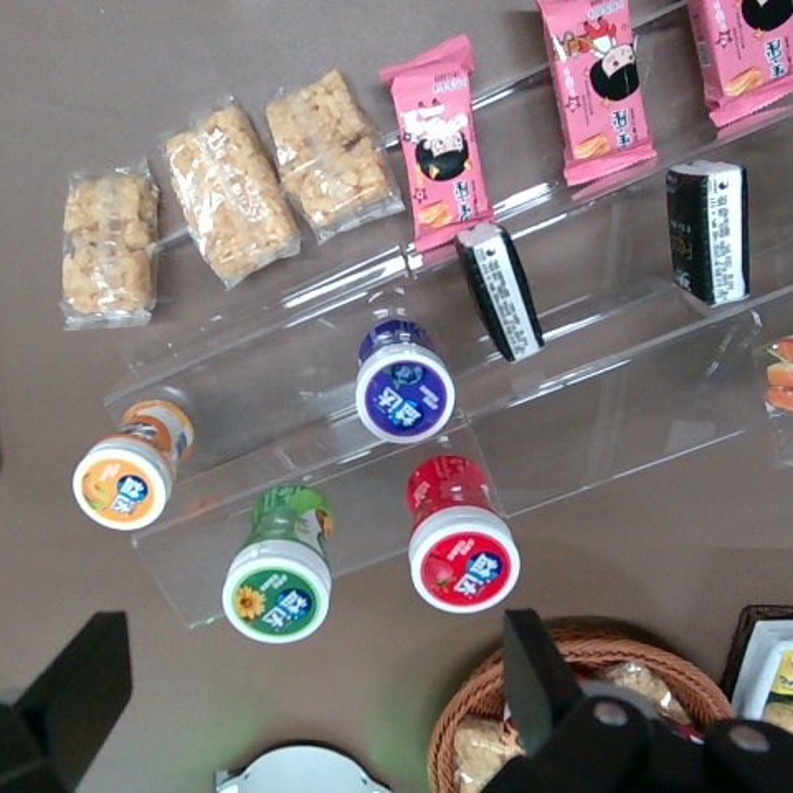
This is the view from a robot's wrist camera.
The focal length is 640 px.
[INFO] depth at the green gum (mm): 323
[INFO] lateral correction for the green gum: left
